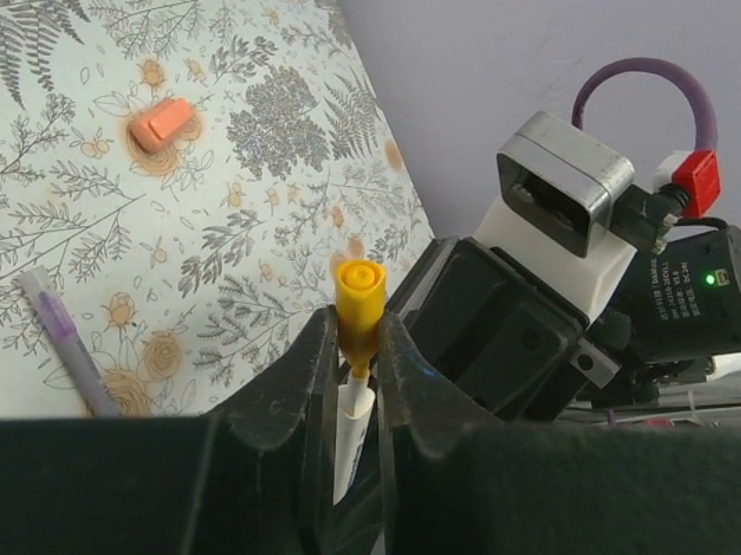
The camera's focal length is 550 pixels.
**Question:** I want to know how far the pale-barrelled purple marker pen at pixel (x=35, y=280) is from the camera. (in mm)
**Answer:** approximately 276 millimeters

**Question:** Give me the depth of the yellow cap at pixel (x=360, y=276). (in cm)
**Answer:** approximately 13.1 centimeters

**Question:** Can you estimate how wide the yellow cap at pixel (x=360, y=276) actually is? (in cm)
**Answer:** approximately 1.0 centimeters

